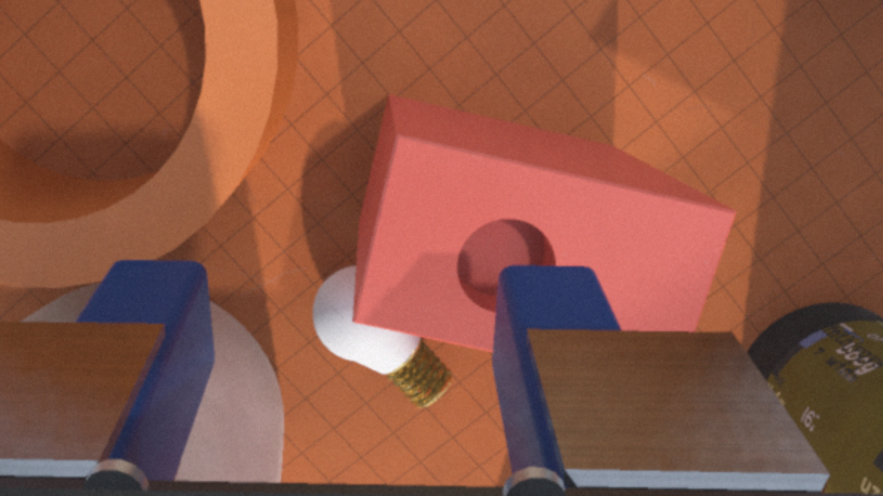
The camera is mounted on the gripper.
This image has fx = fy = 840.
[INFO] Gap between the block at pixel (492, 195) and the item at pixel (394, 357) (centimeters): 0.9
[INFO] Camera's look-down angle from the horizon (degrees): 74
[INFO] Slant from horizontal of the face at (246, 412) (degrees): 87
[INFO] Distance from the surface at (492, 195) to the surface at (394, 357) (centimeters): 8.0
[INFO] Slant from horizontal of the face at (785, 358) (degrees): 89
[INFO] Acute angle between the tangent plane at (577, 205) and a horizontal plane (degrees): 0
